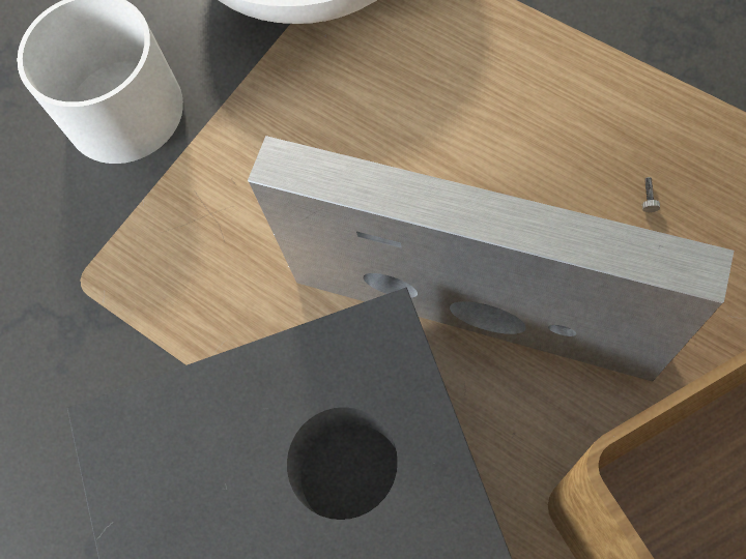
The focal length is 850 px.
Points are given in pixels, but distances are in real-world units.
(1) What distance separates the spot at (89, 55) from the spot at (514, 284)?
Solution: About 0.32 meters.
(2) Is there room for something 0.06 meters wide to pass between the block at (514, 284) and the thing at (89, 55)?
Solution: Yes.
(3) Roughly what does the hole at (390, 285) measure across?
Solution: About 0.03 meters.
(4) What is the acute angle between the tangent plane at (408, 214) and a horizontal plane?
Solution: About 1 degree.
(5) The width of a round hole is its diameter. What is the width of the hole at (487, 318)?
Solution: About 0.04 meters.
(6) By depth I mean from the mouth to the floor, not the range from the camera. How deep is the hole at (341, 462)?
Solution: About 0.04 meters.
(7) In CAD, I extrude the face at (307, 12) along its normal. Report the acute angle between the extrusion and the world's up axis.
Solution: About 82 degrees.
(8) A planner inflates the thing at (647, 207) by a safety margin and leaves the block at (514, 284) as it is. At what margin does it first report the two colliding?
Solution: About 0.07 meters.
